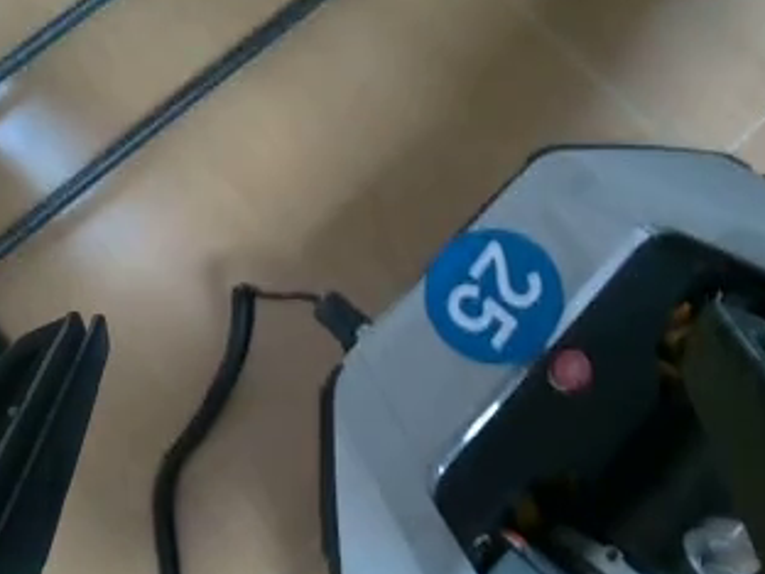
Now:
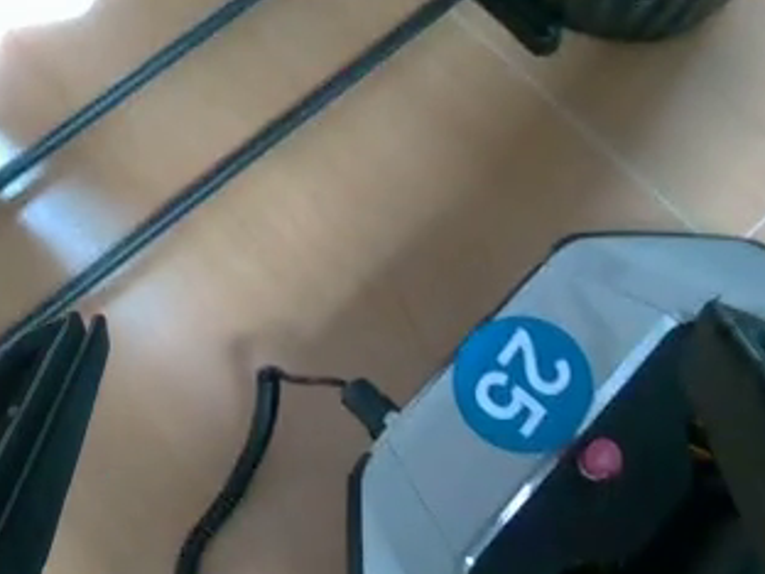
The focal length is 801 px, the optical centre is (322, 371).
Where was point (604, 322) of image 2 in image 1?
[576, 235]
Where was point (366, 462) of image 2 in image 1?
[338, 374]
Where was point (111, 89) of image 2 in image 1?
[77, 1]
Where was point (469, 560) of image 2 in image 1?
[440, 469]
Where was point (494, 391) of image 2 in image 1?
[465, 303]
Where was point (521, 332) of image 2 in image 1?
[493, 245]
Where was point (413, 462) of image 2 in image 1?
[385, 375]
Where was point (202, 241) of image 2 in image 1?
[174, 160]
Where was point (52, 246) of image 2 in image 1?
[21, 166]
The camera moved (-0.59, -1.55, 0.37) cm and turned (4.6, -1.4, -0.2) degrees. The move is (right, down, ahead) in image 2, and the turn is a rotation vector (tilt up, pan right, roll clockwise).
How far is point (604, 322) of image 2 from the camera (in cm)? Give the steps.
Same point in image 1: (576, 235)
Lens distortion: small
Without the rotation = (576, 235) rotated by (-4.6, 1.4, 0.2) degrees = (595, 301)
Shift in y = 301 − 322 = -21 px
Pixels from centre = 301 − 371 = -70 px
Depth = (focal length × move down − pixels from centre × move ahead) ÷ shift = (801 × (-1.55) − (-70) × 0.37) ÷ (-21) = (-1241.55 − (-25.9)) ÷ (-21) = -1215.65 ÷ (-21) = 57.9 cm
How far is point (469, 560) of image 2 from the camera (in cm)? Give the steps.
Same point in image 1: (440, 469)
Lens distortion: small
Without the rotation = (440, 469) rotated by (-4.6, 1.4, 0.2) degrees = (461, 536)
Shift in y = 536 − 560 = -24 px
Pixels from centre = 536 − 371 = 165 px
Depth = (focal length × move down − pixels from centre × move ahead) ÷ shift = (801 × (-1.55) − 165 × 0.37) ÷ (-24) = (-1241.55 − 61.05) ÷ (-24) = -1302.6 ÷ (-24) = 54.3 cm
